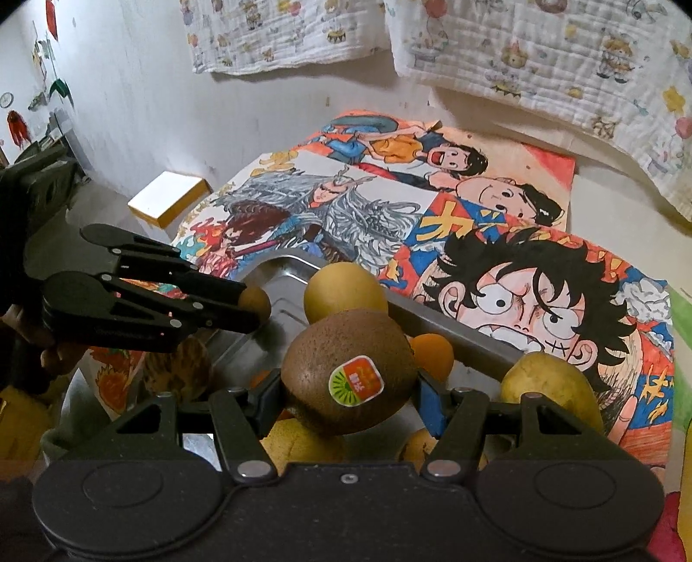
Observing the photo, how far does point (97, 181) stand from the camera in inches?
96.88

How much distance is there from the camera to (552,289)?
22.9cm

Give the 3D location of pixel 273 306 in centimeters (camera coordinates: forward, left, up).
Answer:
(26.6, 6.4, -0.6)

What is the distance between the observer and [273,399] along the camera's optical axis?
11.5cm

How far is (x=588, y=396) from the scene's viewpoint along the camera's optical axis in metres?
0.133

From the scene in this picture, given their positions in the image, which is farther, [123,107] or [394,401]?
[123,107]

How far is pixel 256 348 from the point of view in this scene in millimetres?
241

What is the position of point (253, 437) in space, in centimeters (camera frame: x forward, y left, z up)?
(6.9, 2.3, -3.3)

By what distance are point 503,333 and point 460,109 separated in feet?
1.034

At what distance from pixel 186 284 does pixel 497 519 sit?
0.776ft

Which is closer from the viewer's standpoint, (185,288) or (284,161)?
(185,288)

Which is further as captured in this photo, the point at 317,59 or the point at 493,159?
the point at 317,59

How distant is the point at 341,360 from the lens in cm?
11.7

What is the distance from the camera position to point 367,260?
0.926 feet

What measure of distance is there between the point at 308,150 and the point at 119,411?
0.384 meters

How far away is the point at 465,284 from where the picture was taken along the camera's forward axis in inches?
9.93

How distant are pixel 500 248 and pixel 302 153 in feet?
0.928

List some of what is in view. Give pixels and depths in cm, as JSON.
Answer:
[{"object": "kiwi", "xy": [348, 372], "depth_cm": 11.5}]
